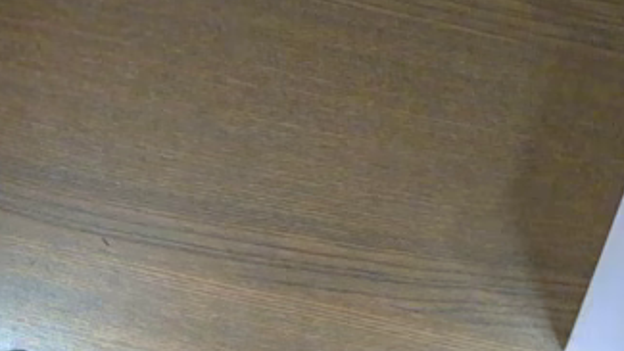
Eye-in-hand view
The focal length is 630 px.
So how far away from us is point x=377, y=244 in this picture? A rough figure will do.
37 cm
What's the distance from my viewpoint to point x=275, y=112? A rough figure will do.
37 cm
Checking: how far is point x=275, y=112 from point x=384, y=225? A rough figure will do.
9 cm
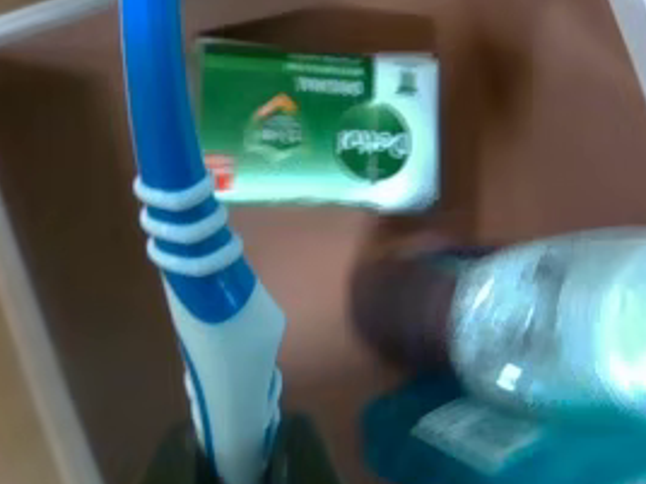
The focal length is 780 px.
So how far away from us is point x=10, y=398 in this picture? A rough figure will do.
27 cm
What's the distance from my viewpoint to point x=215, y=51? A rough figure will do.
26 cm
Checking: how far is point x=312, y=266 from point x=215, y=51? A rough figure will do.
9 cm
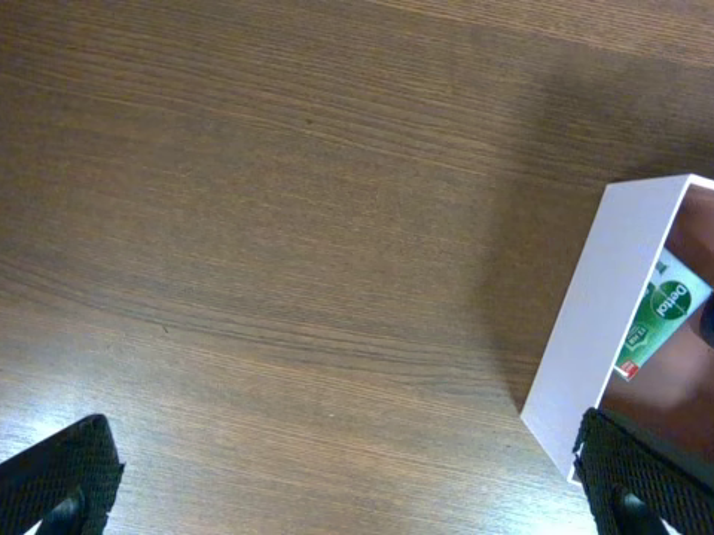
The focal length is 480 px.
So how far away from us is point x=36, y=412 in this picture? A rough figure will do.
39 cm
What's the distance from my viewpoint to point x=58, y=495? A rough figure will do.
8 cm
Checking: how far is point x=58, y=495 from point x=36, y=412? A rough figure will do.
39 cm
